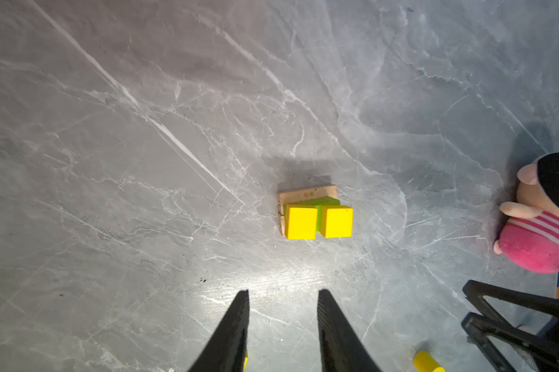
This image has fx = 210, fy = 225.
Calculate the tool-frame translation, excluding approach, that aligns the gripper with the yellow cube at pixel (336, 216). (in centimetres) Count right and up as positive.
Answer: [6, -4]
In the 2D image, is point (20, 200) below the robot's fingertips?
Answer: Nope.
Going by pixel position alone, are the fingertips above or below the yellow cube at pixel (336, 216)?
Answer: Below.
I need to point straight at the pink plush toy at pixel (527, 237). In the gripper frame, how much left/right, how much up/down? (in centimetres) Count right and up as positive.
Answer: [37, -12]
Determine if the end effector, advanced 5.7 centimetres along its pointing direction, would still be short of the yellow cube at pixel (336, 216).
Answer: Yep.
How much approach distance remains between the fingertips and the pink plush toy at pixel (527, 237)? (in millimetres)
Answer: 185
